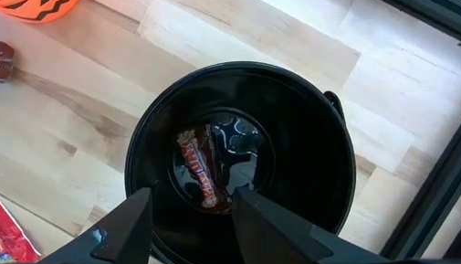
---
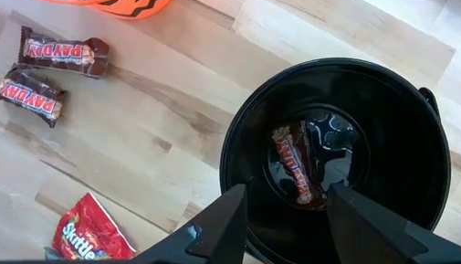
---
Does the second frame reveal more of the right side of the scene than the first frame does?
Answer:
no
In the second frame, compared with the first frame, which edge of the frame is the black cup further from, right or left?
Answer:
left
